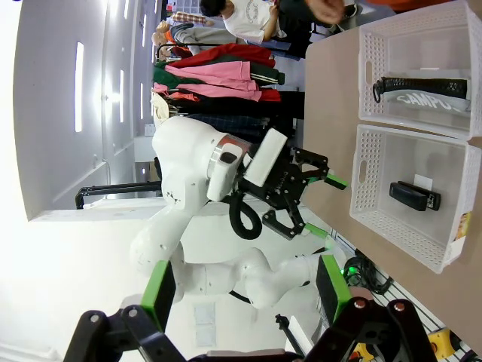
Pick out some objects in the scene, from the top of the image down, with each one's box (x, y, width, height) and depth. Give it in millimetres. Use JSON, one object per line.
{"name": "white plastic basket", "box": [358, 1, 124, 139], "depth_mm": 331}
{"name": "red garment", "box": [169, 44, 106, 24], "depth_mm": 1665}
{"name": "red garment", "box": [171, 47, 22, 12], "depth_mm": 2445}
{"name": "pink garment", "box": [165, 61, 93, 30], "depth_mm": 1678}
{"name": "gray pencil pouch", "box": [373, 77, 98, 40], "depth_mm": 298}
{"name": "pink garment", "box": [153, 82, 15, 14], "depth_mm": 1790}
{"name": "pink garment", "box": [178, 84, 84, 17], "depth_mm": 1754}
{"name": "red garment", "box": [259, 88, 22, 14], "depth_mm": 1854}
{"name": "pink garment", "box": [169, 92, 31, 10], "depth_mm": 1771}
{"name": "white plastic basket", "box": [350, 125, 132, 148], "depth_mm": 571}
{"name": "black clothes rack", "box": [75, 181, 86, 29], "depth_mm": 2110}

